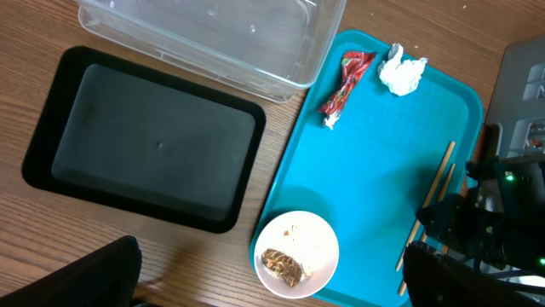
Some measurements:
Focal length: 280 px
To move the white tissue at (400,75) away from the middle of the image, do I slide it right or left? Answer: right
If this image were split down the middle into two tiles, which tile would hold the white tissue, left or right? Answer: right
